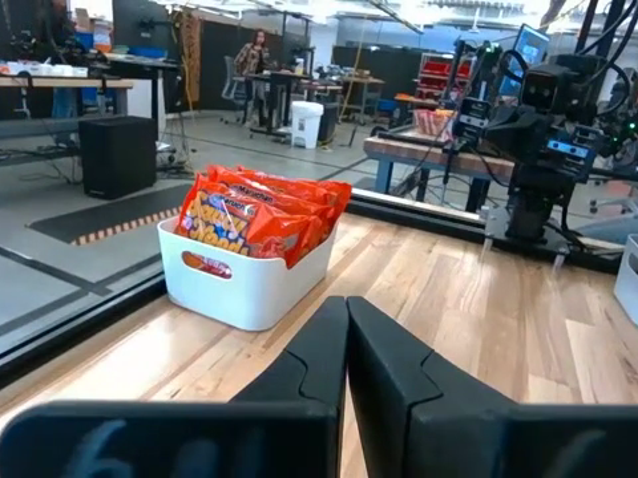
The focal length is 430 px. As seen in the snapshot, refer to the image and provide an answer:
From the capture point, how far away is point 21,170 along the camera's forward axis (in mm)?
3716

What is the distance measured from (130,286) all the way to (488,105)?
1.640 ft

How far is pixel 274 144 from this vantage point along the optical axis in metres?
5.785

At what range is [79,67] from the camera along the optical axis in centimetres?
358.0

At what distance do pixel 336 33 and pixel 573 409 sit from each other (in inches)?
237.62

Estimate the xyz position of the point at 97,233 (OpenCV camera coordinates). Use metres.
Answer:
(-1.417, -0.038, 2.719)

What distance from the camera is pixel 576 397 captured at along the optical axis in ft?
1.237

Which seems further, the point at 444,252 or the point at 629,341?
the point at 444,252

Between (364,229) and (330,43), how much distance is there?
17.710 ft

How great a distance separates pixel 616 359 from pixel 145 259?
238.7 centimetres

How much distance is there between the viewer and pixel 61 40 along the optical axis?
355.8 cm

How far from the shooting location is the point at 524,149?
524mm

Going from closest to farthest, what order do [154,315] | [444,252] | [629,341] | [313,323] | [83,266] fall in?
[313,323]
[154,315]
[629,341]
[444,252]
[83,266]

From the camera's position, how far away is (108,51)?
3968mm

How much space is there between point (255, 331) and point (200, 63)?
235.64 inches

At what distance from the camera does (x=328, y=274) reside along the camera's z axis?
55.3cm

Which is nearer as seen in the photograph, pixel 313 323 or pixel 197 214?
pixel 313 323

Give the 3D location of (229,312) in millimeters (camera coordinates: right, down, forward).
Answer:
(-86, 70, 409)

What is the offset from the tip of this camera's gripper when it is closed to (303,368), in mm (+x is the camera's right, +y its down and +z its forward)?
(-10, 0, -42)

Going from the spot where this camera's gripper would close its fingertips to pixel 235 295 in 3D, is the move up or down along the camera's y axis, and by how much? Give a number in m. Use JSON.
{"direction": "down", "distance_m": 0.033}

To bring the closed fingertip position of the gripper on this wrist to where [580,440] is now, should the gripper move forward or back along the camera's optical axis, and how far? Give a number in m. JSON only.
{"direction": "back", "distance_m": 0.073}

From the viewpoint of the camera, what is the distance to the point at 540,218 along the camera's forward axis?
2.248ft

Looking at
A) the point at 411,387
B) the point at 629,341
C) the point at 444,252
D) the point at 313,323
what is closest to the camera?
the point at 411,387

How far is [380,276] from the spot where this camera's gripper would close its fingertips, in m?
0.460

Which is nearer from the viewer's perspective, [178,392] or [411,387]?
[411,387]

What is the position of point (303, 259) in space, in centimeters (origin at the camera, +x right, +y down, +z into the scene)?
(-1.6, 2.2, 44.9)

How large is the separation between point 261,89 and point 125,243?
3.860 meters
